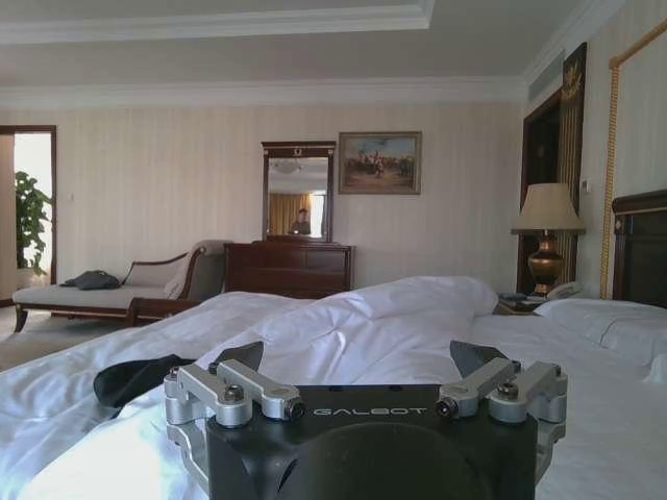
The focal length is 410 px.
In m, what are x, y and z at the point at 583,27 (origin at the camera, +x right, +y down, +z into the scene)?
(1.625, -1.506, 2.687)

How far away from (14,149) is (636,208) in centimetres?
591.5

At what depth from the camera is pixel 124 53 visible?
345.3 centimetres

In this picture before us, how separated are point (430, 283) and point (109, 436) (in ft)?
3.044

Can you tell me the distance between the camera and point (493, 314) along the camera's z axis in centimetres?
223.7

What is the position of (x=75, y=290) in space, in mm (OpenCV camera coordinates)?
(-2405, 316, 3760)

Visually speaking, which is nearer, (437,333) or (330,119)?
(437,333)

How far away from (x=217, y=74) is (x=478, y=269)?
3101mm

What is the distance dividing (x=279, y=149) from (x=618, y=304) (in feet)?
10.261

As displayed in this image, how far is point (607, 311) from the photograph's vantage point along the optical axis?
64.95 inches

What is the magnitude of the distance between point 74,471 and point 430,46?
3.579 meters

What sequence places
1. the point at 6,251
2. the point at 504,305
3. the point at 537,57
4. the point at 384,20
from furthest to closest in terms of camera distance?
the point at 6,251
the point at 537,57
the point at 384,20
the point at 504,305

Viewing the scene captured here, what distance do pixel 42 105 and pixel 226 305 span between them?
4128mm

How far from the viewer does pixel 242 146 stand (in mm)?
4148

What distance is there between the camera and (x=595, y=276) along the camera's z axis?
7.952 ft

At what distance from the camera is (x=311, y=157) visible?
158.57 inches

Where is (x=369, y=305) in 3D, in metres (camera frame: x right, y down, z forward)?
(0.070, 0.105, 0.867)

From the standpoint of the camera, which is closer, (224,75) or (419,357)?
(419,357)

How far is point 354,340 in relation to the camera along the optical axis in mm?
772

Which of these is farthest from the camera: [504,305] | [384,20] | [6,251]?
[6,251]

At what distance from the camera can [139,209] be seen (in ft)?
14.109

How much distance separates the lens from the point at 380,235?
402.6cm
